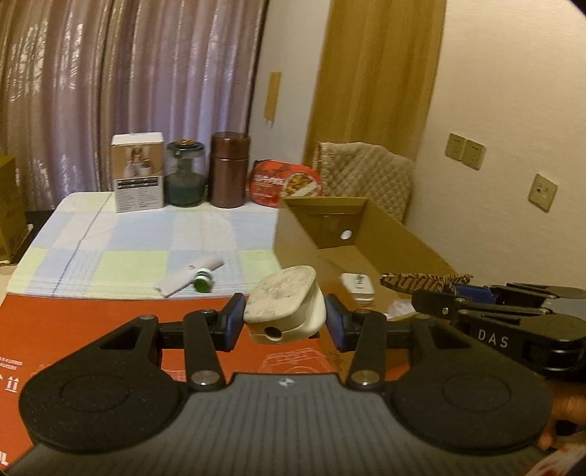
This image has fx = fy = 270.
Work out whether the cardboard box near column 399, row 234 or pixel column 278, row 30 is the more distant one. pixel column 278, row 30
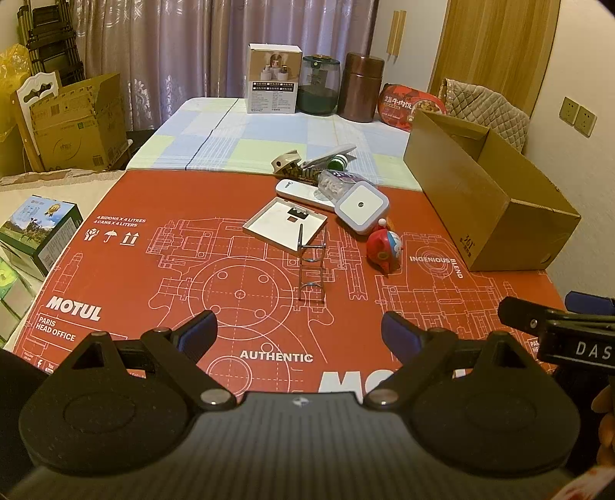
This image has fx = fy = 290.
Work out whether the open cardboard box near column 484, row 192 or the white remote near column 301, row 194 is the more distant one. white remote
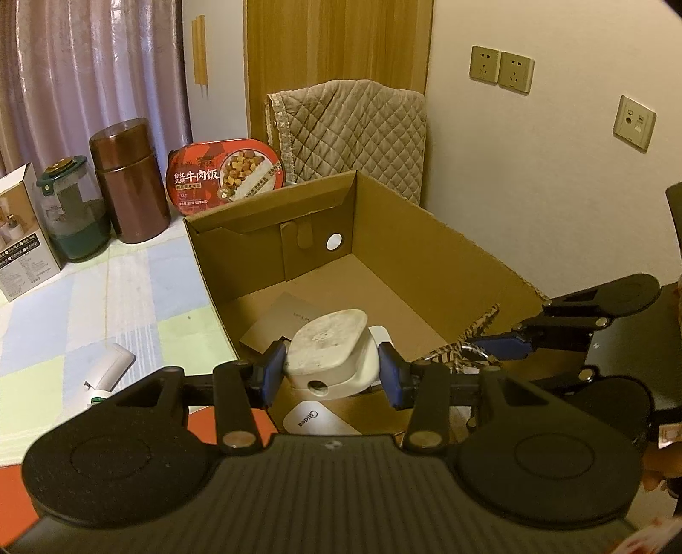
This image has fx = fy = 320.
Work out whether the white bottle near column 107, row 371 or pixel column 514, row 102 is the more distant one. pixel column 514, row 102
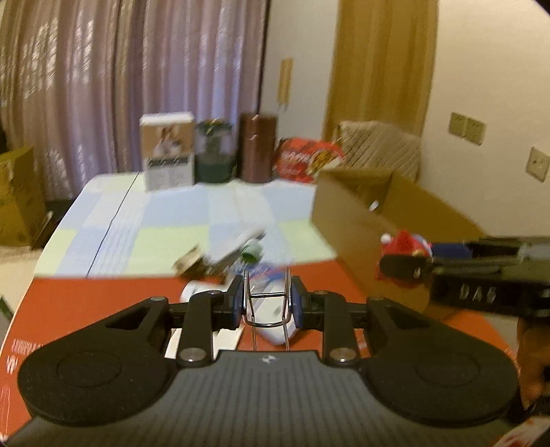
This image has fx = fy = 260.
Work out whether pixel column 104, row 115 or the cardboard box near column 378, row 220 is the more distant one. pixel column 104, row 115
